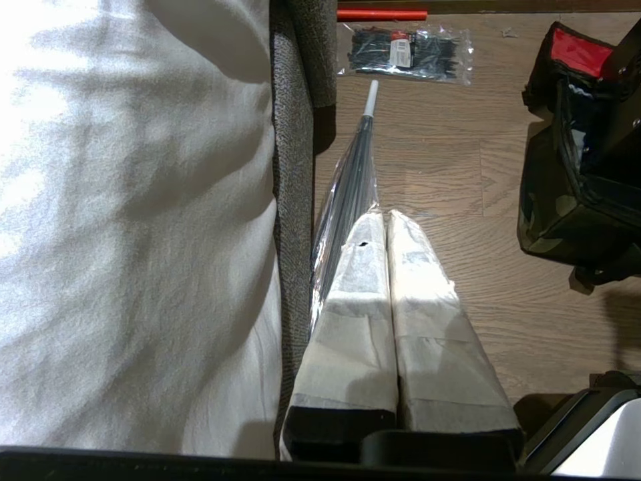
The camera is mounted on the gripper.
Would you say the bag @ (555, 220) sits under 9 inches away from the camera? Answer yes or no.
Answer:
No.
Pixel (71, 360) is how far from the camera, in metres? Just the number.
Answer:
0.125
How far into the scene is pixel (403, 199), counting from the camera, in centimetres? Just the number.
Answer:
68.2
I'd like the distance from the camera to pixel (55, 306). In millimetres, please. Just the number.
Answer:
123
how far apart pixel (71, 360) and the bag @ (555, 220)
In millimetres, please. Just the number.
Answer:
586
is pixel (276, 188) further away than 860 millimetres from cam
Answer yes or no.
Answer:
No.
